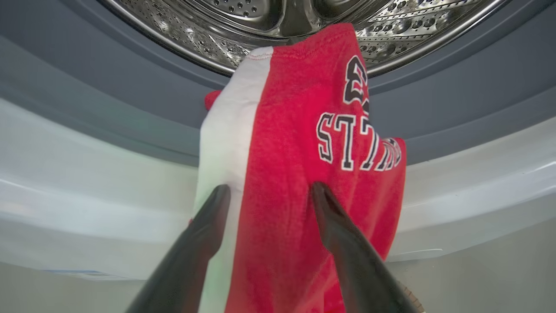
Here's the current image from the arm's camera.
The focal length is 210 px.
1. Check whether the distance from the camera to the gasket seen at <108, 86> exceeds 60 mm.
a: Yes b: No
a
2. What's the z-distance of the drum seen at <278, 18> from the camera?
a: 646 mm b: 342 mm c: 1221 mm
b
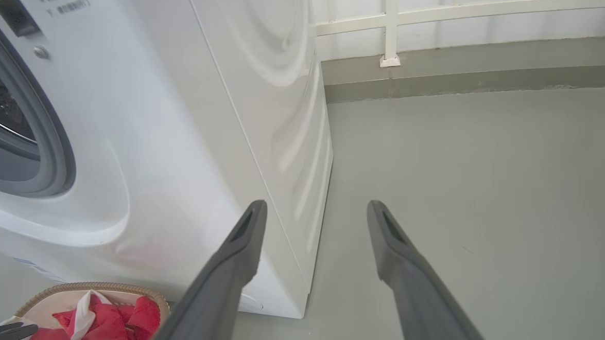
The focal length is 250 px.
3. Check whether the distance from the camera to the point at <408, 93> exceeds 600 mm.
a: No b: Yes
b
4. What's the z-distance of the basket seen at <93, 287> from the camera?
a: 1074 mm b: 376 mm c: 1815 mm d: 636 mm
b
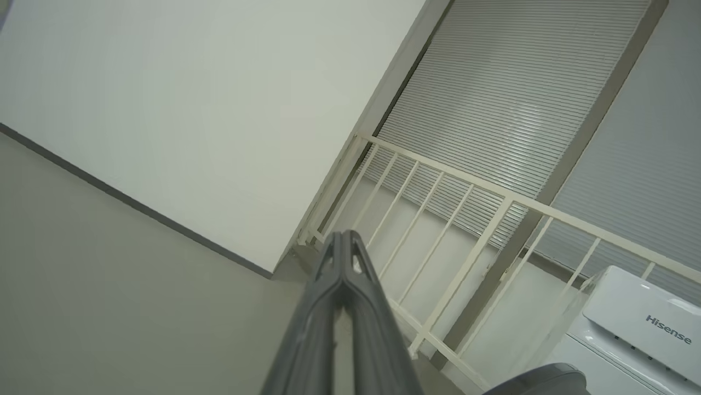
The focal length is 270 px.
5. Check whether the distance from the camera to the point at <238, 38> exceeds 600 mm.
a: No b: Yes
b
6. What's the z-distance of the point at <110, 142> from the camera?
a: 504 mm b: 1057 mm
b
